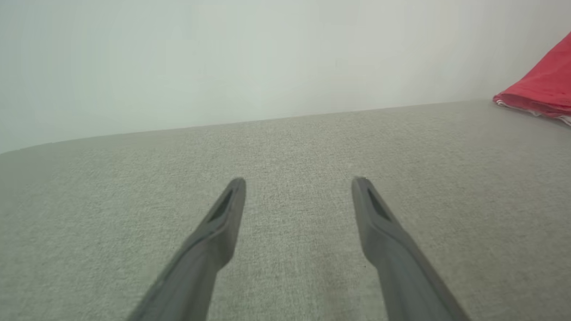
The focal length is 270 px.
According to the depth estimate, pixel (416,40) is 0.51 m from the camera.
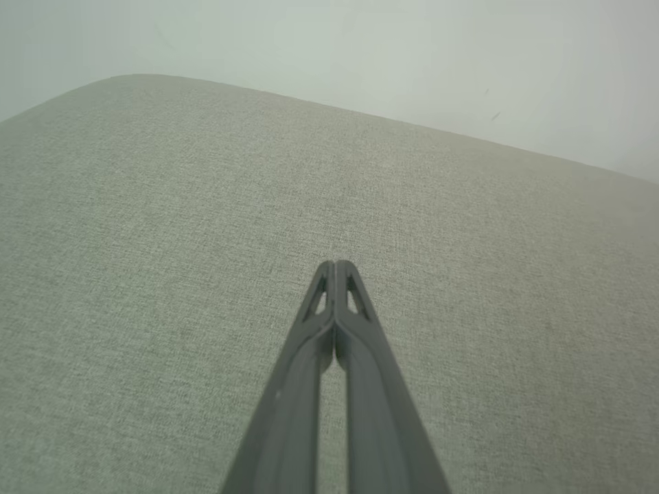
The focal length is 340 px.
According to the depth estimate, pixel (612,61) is 0.53 m from the camera.
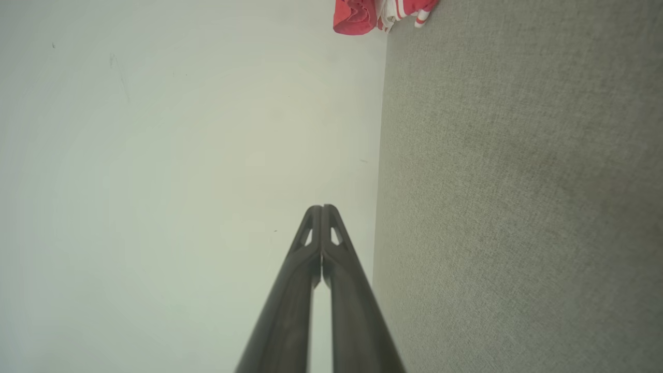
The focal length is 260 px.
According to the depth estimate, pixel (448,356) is 0.23 m from the camera.
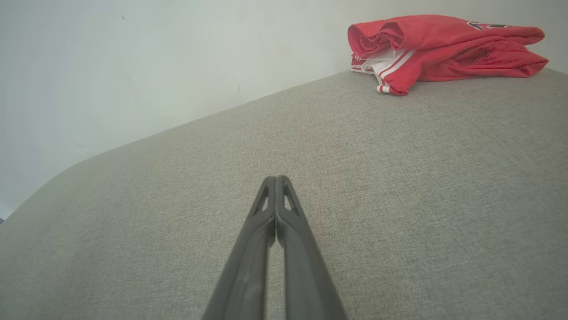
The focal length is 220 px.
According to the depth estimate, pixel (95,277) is 0.21 m from the camera.
